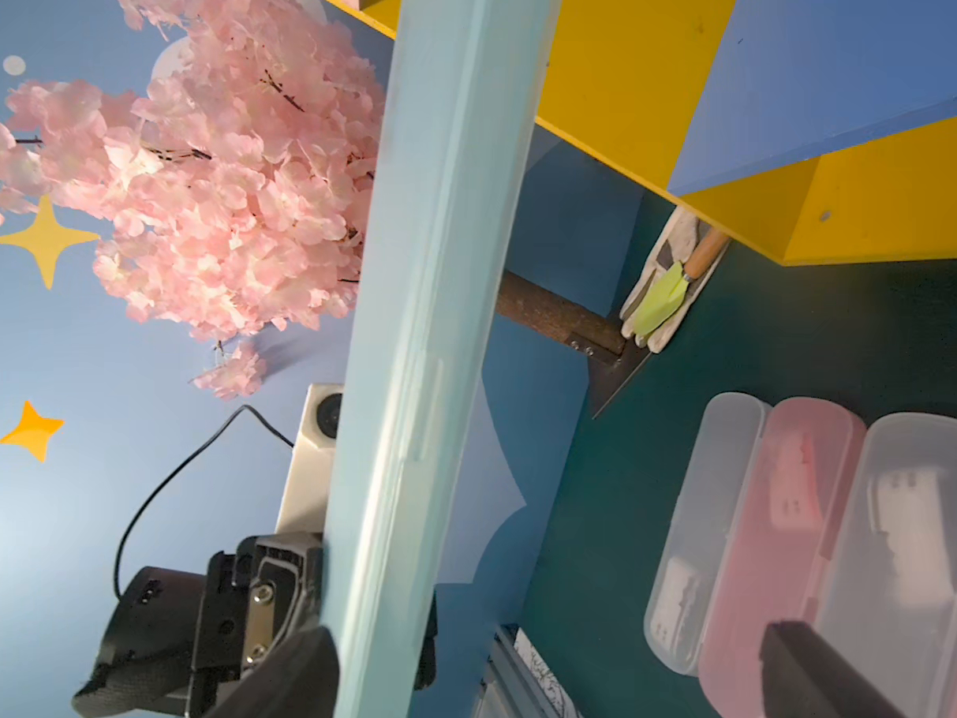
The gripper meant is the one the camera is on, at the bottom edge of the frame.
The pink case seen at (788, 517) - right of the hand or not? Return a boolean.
True
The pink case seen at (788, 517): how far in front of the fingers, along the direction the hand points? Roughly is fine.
23 cm
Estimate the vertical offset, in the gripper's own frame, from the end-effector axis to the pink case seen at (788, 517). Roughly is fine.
Down: 17 cm
